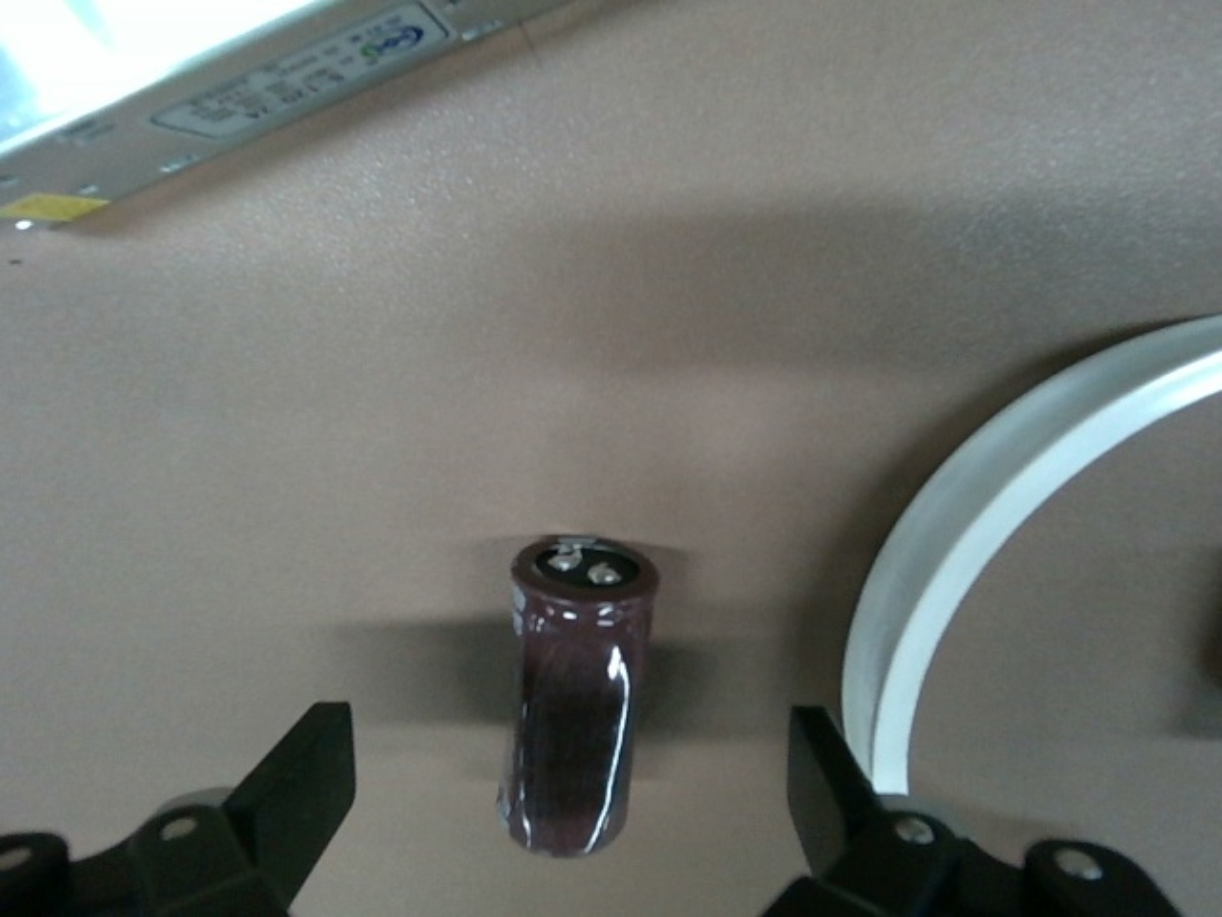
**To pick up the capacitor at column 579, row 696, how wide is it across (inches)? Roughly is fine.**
1 inch

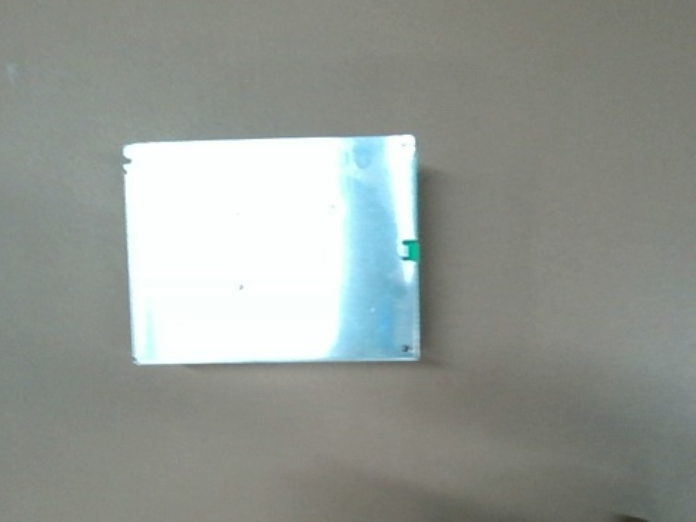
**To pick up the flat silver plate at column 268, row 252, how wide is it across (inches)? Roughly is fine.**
5 inches

